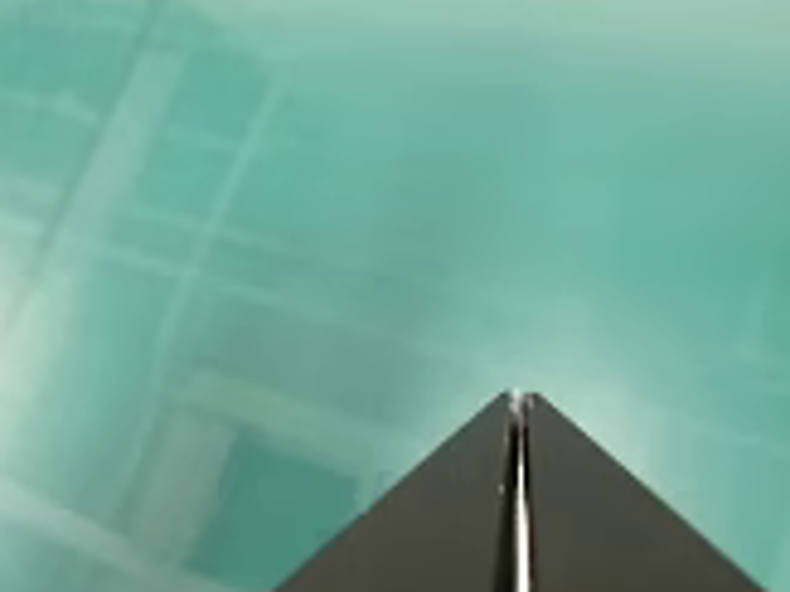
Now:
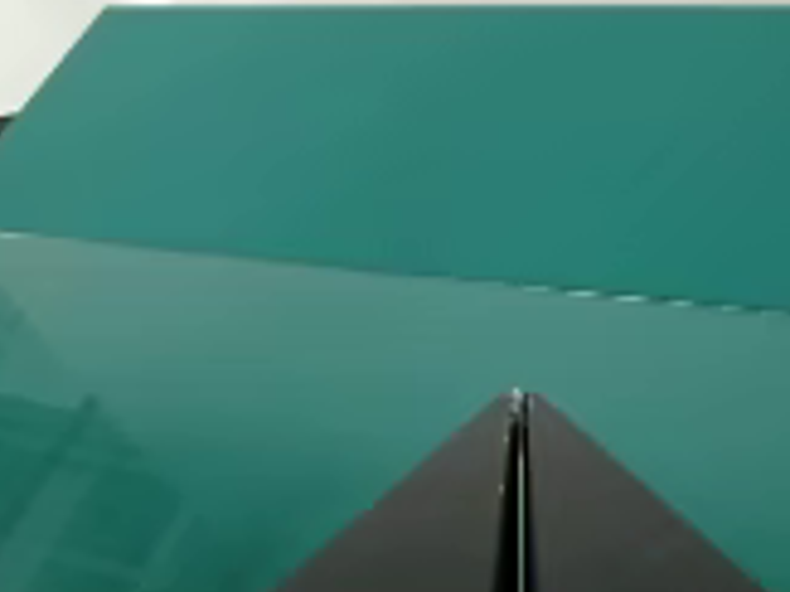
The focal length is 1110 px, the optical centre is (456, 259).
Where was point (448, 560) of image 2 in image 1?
on the gripper
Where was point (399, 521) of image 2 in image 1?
on the gripper
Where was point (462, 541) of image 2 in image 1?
on the gripper
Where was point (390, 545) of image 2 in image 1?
on the gripper
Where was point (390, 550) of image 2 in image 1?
on the gripper
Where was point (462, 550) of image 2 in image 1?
on the gripper
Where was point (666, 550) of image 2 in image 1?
on the gripper
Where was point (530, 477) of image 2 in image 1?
on the gripper
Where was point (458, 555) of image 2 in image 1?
on the gripper
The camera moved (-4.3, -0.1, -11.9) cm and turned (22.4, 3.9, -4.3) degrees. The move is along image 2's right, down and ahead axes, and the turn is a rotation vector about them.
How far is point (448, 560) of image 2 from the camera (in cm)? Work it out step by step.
Match in image 1: it moves with the camera, so can't triangulate
Estimated depth: about 11.2 cm
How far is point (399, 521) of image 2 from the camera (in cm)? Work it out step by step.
Match in image 1: it moves with the camera, so can't triangulate
Estimated depth: about 12.1 cm
